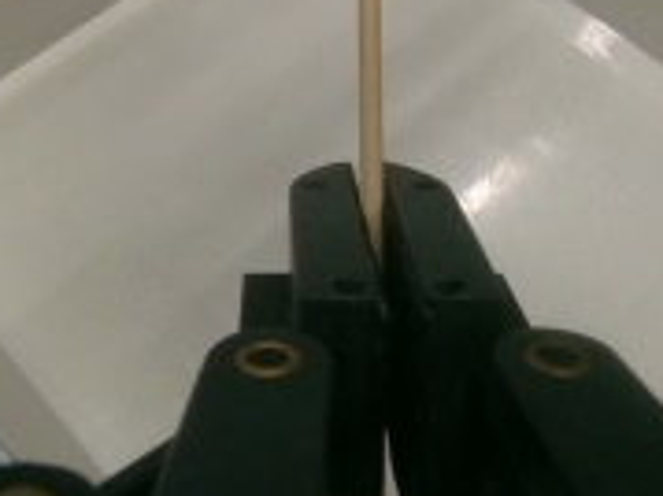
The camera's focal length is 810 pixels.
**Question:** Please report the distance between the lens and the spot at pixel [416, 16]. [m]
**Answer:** About 0.172 m.

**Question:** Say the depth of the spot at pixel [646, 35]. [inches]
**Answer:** Depth: 6.6 in.

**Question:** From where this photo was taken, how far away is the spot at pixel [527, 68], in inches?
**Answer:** About 6.6 in.

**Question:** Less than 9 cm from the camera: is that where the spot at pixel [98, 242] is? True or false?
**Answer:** false

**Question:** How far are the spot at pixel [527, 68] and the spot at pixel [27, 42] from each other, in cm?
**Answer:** Around 10.3 cm.

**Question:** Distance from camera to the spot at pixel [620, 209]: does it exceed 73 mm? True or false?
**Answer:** true

